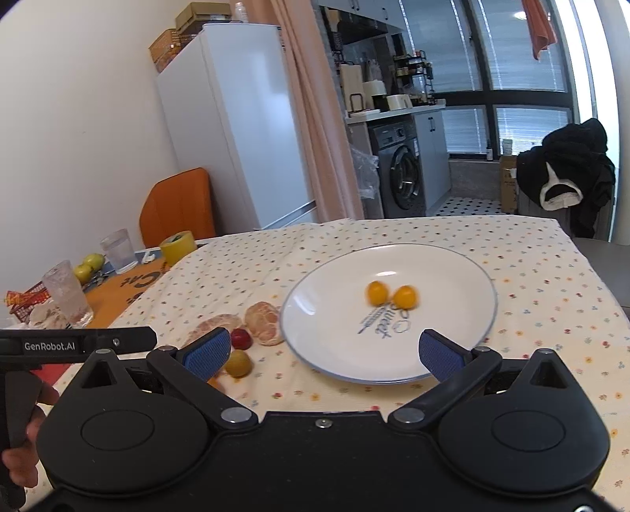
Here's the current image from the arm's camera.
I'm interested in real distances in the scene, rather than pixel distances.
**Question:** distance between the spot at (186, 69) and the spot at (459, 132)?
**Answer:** about 2.40 meters

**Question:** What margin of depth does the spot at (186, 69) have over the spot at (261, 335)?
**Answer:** about 0.62 meters

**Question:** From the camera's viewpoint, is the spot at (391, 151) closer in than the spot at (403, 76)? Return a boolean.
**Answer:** true

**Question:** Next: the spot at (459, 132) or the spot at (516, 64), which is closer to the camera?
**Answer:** the spot at (516, 64)

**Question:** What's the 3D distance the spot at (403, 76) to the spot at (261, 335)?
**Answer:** about 2.85 meters

